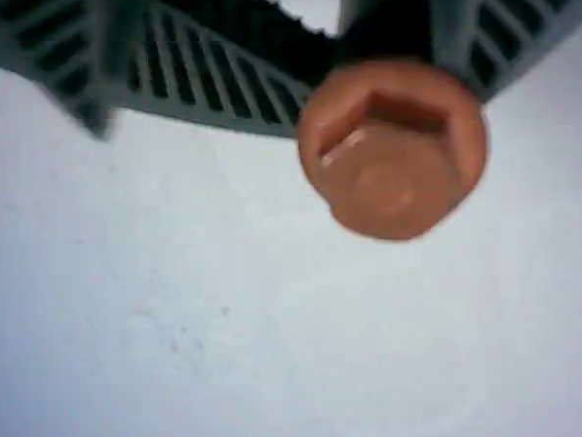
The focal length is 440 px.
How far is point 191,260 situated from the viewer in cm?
20.9

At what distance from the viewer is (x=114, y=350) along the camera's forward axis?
0.19 metres

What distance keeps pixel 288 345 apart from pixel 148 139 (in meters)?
0.12

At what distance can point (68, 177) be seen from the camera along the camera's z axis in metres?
0.20

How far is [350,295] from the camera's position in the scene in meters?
0.24

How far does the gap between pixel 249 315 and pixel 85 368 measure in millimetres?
73

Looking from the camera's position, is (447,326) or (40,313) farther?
(447,326)

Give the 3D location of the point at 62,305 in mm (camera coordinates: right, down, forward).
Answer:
(-95, 36, 182)

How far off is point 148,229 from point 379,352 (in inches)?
5.25

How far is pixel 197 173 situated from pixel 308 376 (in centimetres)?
11.3

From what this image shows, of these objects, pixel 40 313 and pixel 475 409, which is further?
pixel 475 409

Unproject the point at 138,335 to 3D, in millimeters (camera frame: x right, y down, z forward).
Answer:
(-66, 50, 191)

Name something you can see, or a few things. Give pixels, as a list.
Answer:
- bolt (392, 154)

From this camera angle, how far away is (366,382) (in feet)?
0.75

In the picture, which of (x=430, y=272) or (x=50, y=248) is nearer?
(x=50, y=248)

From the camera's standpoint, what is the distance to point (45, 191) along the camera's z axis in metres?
0.19

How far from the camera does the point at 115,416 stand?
180mm

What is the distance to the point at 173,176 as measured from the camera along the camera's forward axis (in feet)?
0.70
